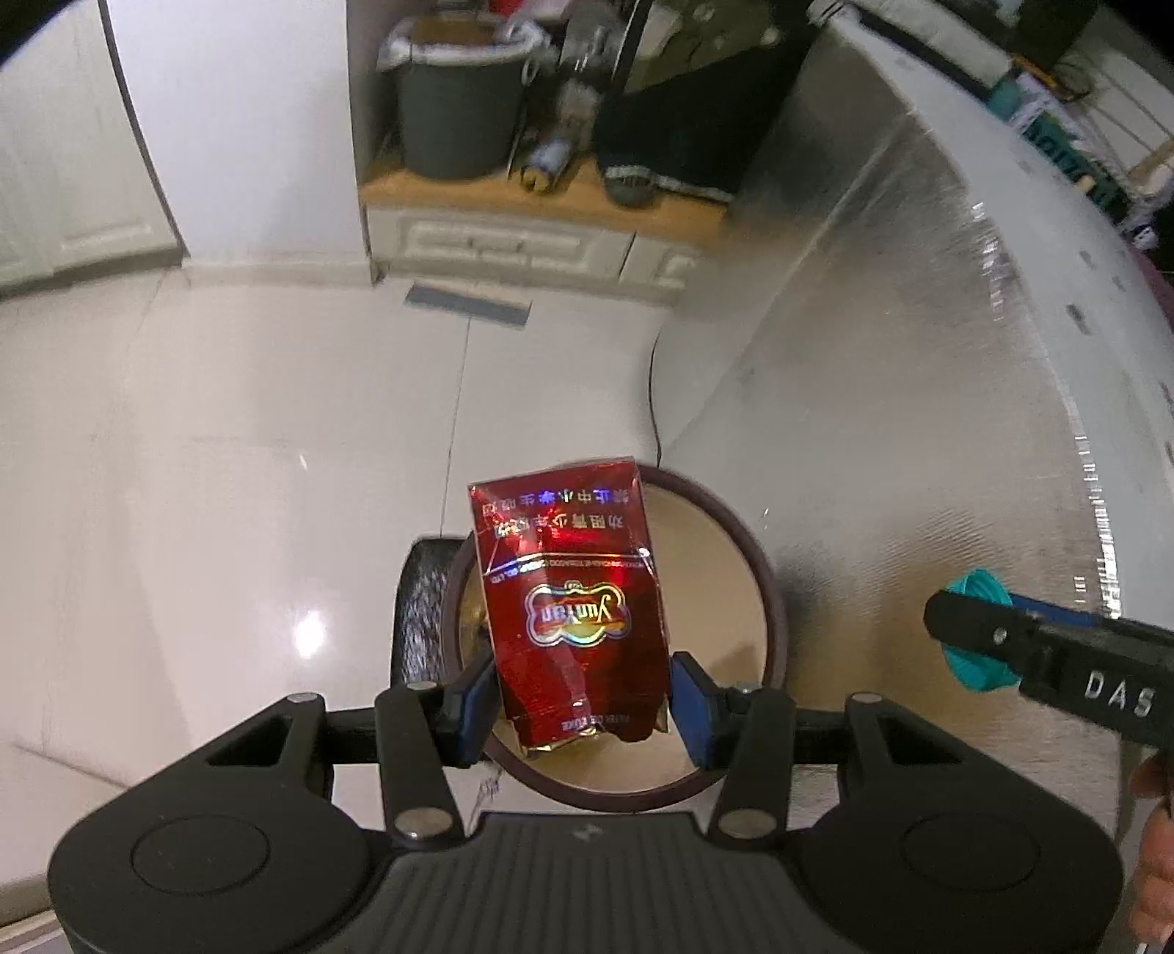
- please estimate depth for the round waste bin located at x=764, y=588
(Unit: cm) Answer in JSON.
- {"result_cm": 39.8}
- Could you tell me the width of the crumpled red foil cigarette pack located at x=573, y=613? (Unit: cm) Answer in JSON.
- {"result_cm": 4.8}
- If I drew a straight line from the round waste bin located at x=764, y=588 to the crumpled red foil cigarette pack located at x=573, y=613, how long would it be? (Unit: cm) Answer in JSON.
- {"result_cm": 28.8}
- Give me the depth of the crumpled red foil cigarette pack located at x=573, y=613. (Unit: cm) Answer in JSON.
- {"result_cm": 14.6}
